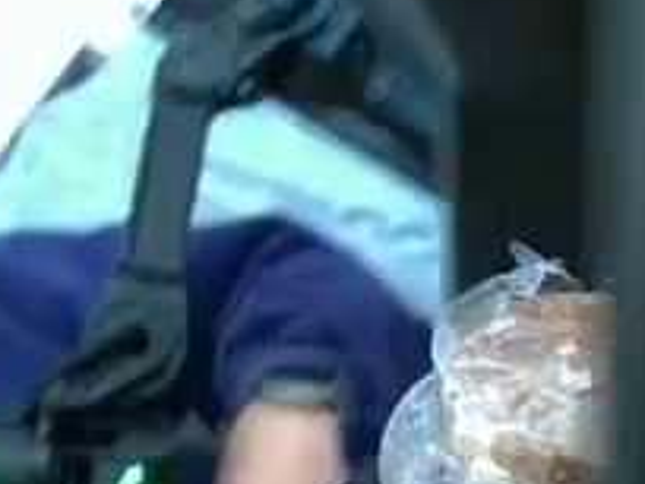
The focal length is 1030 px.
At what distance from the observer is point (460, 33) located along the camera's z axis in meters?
0.130

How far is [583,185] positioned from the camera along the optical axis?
0.127 meters

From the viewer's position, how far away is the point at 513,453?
0.078 meters

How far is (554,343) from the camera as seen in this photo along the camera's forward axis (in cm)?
9.0

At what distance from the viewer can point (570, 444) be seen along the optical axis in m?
0.078
